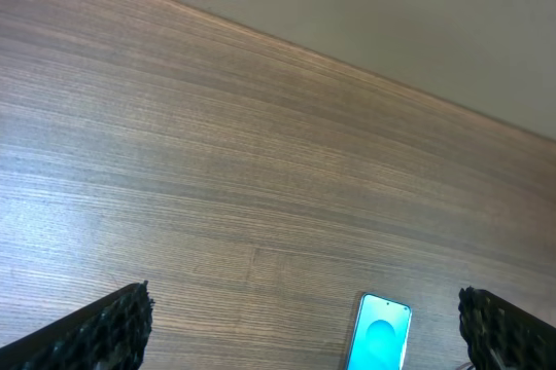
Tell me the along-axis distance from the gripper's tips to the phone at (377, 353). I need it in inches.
The phone at (377, 353): 7.9 in.
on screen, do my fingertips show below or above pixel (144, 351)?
In the picture, the fingertips are above pixel (144, 351).
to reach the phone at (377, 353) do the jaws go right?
yes
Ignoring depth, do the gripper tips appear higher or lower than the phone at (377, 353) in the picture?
In the picture, the gripper tips appear higher than the phone at (377, 353).
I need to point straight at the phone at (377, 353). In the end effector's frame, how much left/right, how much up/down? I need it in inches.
It's 3.1 in right and 11.2 in down in the gripper's frame.
